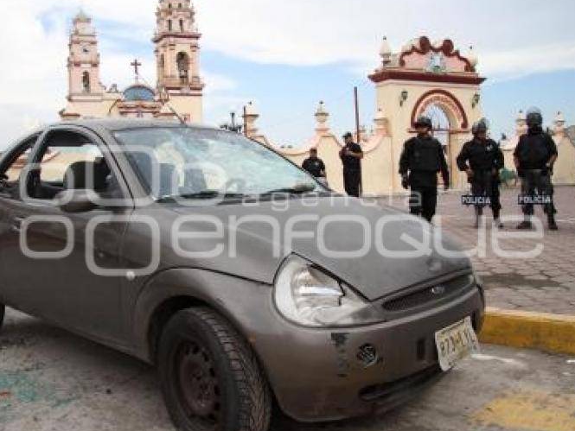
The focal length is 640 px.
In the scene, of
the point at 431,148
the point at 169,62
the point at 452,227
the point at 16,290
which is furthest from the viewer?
the point at 169,62

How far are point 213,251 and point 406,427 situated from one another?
4.17 feet

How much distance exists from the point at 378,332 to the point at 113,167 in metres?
1.75

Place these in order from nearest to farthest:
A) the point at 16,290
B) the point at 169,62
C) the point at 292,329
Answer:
the point at 292,329
the point at 16,290
the point at 169,62

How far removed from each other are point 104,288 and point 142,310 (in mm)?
380

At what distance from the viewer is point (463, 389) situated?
11.7 feet

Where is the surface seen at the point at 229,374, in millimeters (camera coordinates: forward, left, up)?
(2575, 235, -645)

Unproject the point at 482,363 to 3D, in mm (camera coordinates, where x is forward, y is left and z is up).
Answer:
(4022, -1218, -922)

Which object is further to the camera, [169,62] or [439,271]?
[169,62]

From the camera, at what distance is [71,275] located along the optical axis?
3.51 meters

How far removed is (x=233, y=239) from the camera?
9.35 feet

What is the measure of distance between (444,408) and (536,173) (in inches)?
294

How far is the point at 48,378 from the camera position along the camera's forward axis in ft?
12.6

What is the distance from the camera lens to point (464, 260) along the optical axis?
3.37 m

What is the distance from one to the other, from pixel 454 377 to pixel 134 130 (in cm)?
239

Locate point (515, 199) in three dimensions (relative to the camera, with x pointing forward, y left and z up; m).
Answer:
(17.44, -6.17, 0.42)

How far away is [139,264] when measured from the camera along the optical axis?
3058 millimetres

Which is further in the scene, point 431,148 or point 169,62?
point 169,62

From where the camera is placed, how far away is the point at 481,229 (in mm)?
10179

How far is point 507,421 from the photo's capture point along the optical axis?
10.4ft

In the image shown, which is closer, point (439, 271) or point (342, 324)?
point (342, 324)

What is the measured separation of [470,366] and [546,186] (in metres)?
6.67

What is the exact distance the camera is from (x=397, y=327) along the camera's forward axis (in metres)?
2.66
